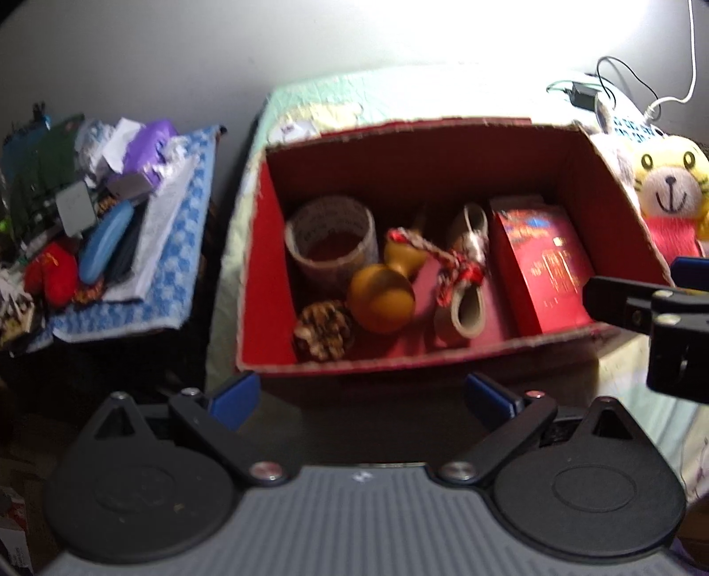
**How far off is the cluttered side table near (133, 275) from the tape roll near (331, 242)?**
30.1 centimetres

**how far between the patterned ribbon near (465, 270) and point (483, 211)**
7.6 centimetres

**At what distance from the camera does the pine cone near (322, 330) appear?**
27.1 centimetres

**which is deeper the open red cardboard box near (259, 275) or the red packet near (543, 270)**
the red packet

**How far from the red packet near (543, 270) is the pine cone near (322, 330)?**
20.3 centimetres

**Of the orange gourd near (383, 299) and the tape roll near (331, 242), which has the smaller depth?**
the orange gourd

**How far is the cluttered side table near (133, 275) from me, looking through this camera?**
38.9 centimetres

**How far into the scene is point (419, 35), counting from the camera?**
48.0 centimetres

